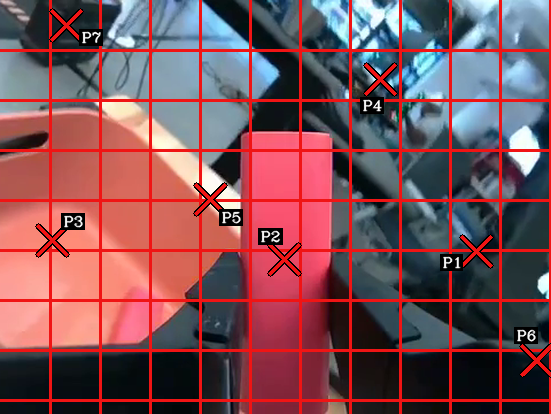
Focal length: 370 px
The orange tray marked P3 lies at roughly 0.234 m from the camera.
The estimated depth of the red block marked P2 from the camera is 0.093 m.
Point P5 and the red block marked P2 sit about 0.328 m from each other.
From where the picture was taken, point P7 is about 1.766 m away.
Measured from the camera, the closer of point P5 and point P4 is point P5.
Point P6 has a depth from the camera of 0.038 m.
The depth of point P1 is 0.336 m.
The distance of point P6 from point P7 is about 2.224 m.
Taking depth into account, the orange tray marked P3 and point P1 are 0.339 m apart.
